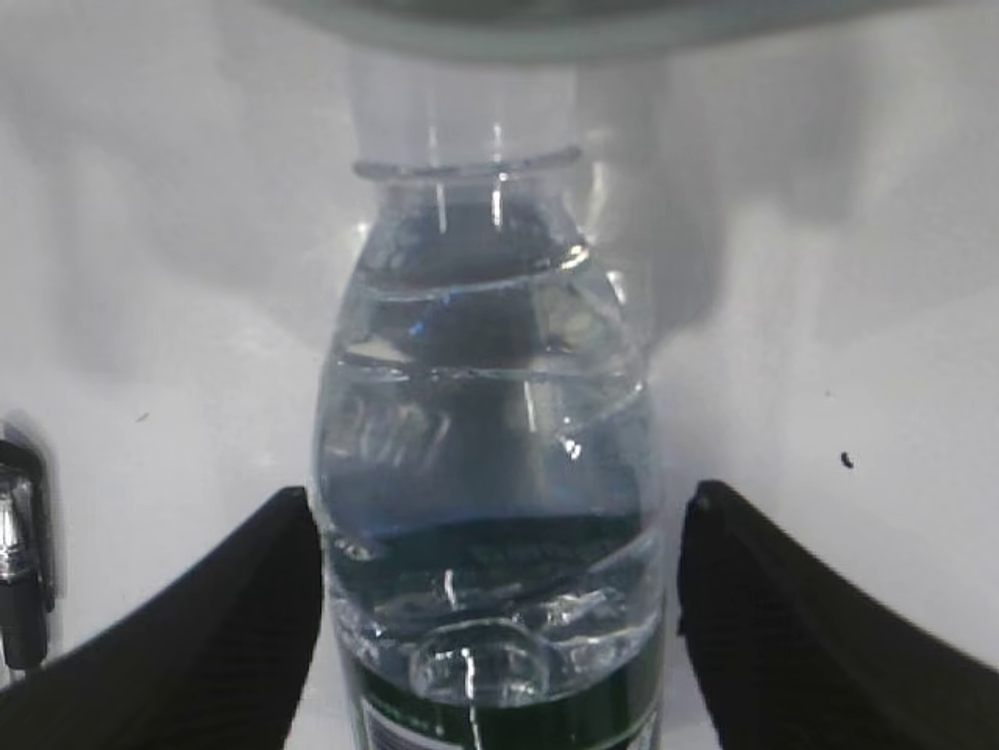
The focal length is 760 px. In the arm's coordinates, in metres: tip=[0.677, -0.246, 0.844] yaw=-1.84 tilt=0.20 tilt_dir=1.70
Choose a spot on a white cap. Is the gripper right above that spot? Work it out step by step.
White cap: pixel (425, 113)
Where the gripper would land: (521, 405)
Error right in the image ≈ -0.020 m
Error up in the image ≈ 0.050 m
Image right, in the arm's axes = (cos(yaw), sin(yaw)) = (cos(-1.84), sin(-1.84)) = (-0.266, -0.964)
Image up, in the arm's axes = (-sin(yaw), cos(yaw)) = (0.964, -0.266)
Move = error right * image right + error up * image up = -0.020 * (-0.266, -0.964) + 0.050 * (0.964, -0.266) = (0.054, 0.006) m
Target = tip + move = (0.677, -0.246) + (0.054, 0.006) = (0.731, -0.240) m
Distance to move = sqrt(0.054^2 + 0.006^2) = 0.054 m
Lined up (within 0.02 m)? 0.054 >= 0.02, so no
